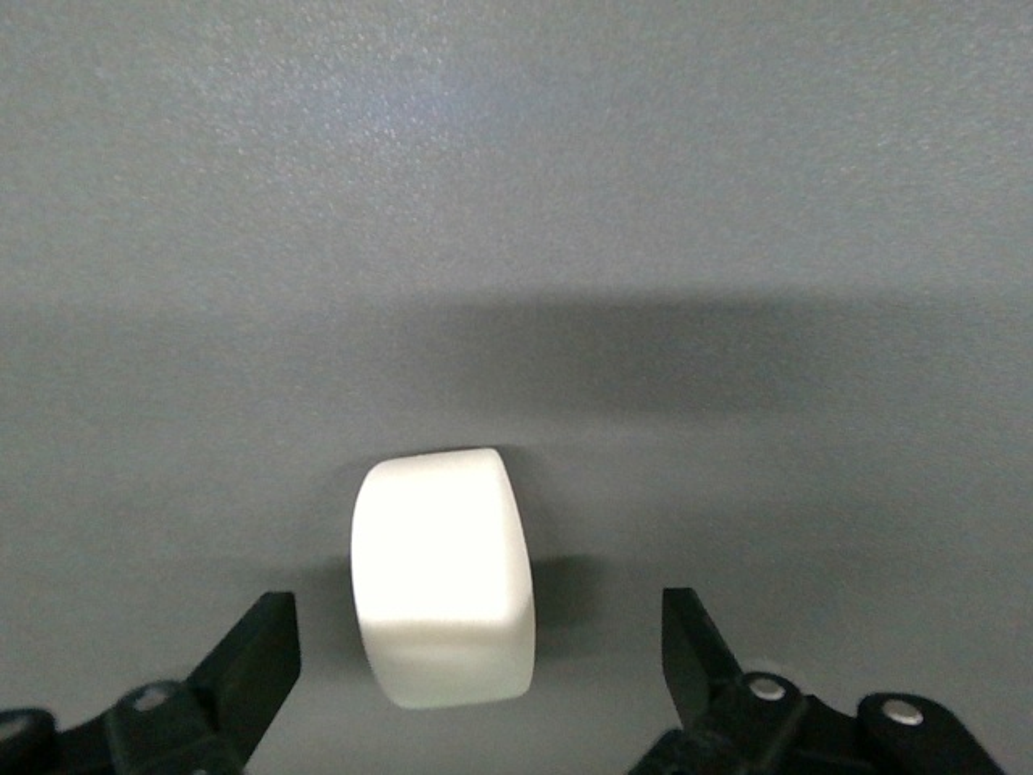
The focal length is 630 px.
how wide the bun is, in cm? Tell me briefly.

To grasp the bun, the gripper must open about 4.0cm.

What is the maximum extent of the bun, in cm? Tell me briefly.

The real-world length of the bun comes to approximately 5.9cm.

